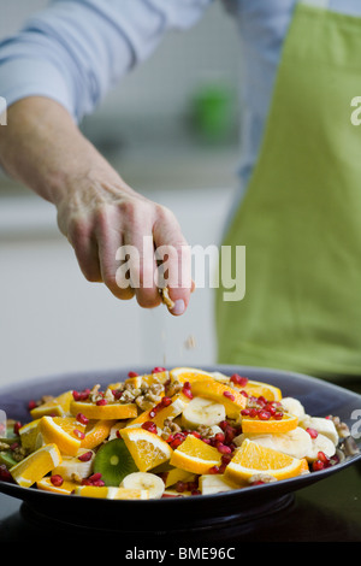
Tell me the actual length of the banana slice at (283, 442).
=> about 6.1cm
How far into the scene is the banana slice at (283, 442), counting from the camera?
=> about 93.4cm
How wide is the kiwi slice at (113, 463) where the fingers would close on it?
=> about 3.7cm
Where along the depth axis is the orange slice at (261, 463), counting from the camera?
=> about 88.9cm
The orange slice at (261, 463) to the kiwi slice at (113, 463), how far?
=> about 11.7cm
